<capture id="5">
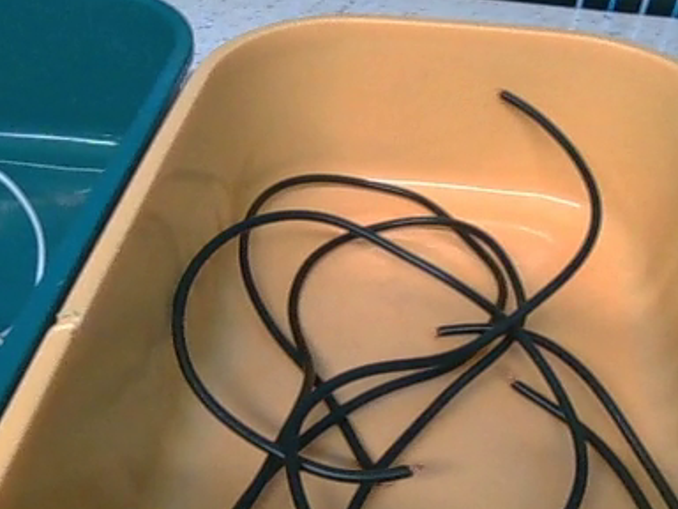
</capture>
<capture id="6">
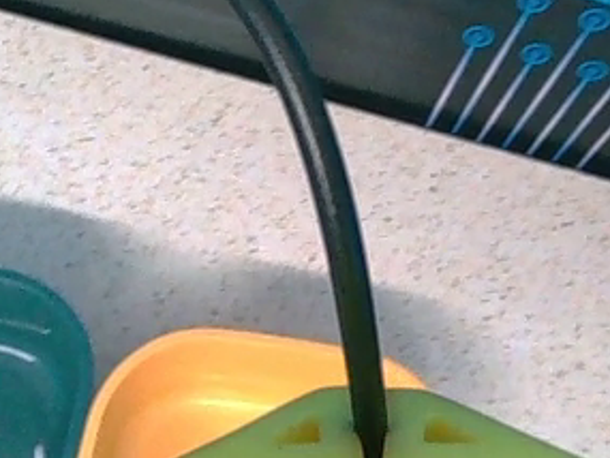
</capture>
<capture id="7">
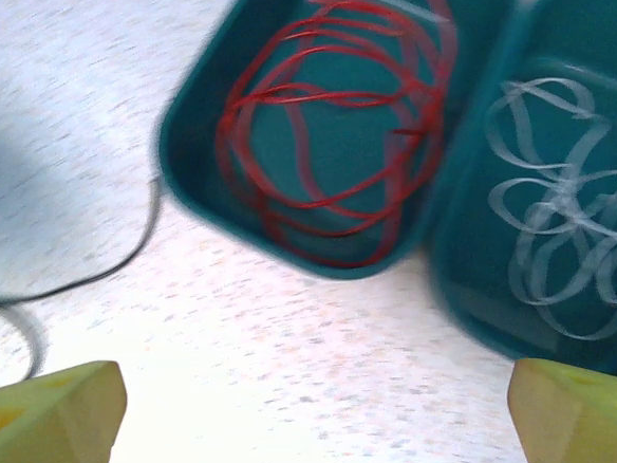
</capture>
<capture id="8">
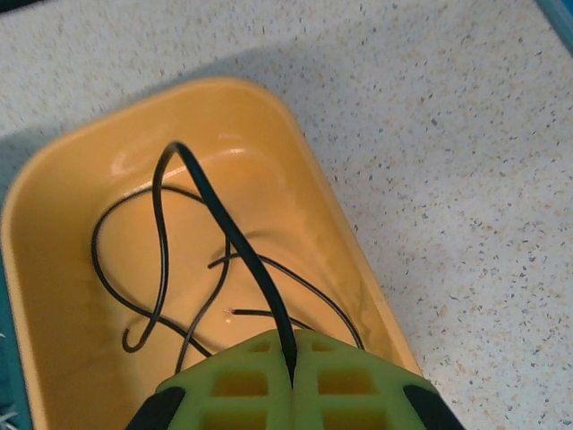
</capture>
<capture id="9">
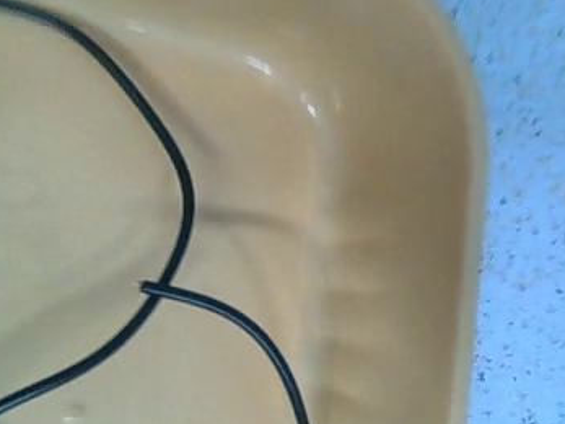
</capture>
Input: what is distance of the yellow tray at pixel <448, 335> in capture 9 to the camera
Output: 6.0 in
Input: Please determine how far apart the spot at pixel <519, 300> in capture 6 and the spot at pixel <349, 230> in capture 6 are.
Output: 17.5 in
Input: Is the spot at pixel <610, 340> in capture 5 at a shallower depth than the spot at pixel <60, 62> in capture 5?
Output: Yes
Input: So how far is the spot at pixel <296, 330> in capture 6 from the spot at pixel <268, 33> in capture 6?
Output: 15.8 in
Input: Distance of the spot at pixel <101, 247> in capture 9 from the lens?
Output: 7.1 in
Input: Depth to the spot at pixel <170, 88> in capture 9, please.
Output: 7.4 in
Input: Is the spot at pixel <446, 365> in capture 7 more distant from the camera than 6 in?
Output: Yes
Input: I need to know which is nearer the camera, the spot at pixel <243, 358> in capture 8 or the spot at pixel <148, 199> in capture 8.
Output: The spot at pixel <243, 358> in capture 8
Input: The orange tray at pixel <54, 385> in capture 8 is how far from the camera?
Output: 6.5 in
